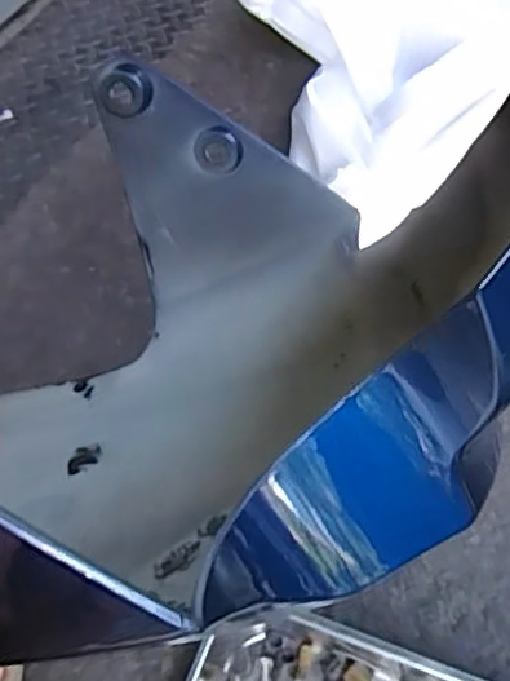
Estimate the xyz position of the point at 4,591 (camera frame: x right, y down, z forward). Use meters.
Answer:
(-0.049, 0.049, 0.166)

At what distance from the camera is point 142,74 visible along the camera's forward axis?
32.1 cm

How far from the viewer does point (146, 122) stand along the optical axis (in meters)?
0.329

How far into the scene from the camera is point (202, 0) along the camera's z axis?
0.859 m

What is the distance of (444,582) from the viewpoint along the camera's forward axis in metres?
0.535

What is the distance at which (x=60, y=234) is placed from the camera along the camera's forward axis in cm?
72.3

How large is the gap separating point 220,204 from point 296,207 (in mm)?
36

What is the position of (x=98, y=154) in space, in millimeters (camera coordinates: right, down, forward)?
(-158, -193, 754)

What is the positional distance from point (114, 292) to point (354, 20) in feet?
1.405

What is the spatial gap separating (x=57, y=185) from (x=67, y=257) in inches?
3.63

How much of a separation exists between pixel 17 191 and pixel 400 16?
461mm

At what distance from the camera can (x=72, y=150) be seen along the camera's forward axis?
763 mm

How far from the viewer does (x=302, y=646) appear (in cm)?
50.6

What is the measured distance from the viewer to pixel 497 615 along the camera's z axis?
51.6 cm

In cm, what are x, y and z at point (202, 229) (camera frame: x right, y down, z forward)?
(-2.4, -5.3, 34.4)

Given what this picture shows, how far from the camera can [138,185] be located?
343 mm
